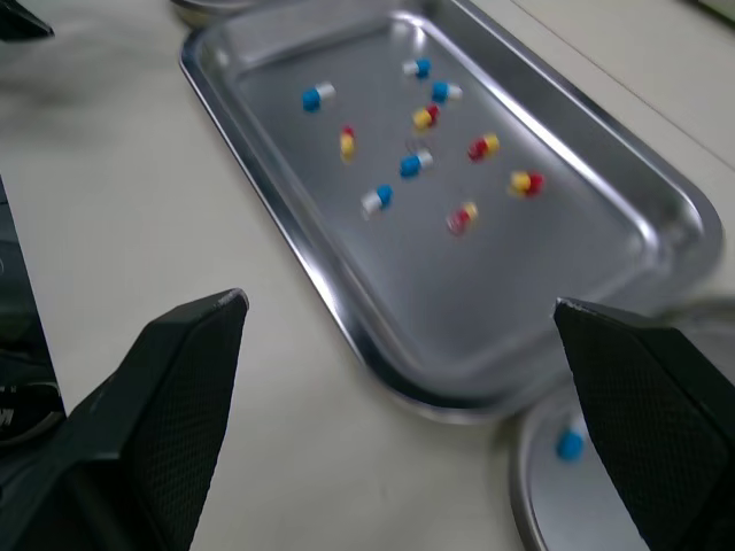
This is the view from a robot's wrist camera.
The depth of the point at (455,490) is 17.5 cm.
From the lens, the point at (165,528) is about 6.2 cm away.
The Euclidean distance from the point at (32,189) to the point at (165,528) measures 25.4 cm.
